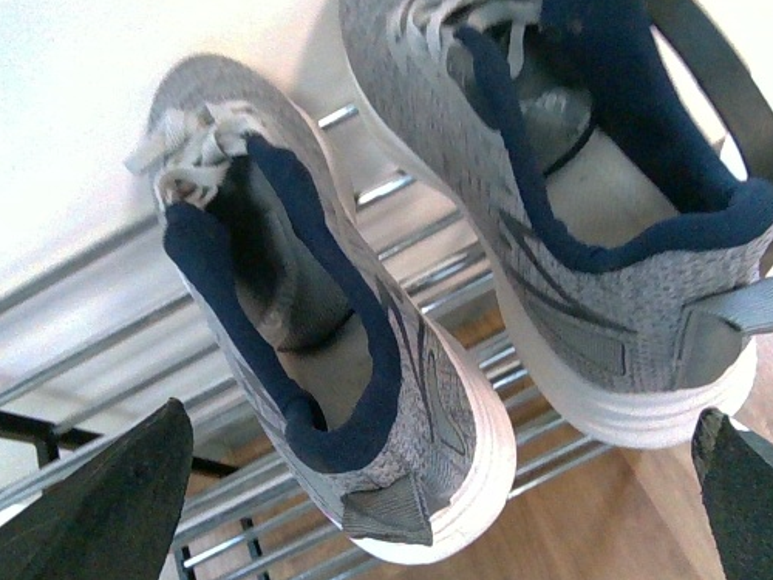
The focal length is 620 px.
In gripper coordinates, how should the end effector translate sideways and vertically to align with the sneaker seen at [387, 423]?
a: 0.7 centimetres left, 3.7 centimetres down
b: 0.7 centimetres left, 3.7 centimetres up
a

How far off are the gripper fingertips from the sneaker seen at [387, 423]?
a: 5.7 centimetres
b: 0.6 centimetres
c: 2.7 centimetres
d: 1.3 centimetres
a

